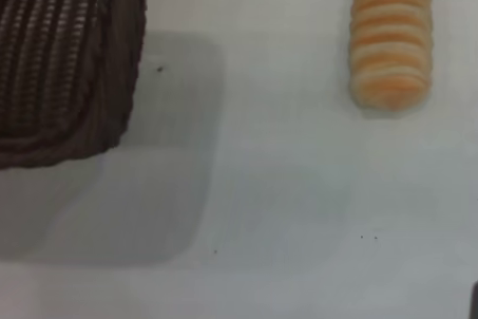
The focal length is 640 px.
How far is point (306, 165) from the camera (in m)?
0.492
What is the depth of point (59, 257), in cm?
47.9
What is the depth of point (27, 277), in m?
0.474
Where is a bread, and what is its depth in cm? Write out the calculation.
Location: (393, 29)
Edge pixels: (350, 29), (432, 29)
Size in pixels = 432 - 350 = 82 px
True size ≈ 6.1 cm
Distance from the camera = focal length · true size / size in pixels = 640 · 6.1 / 82 = 47.6 cm
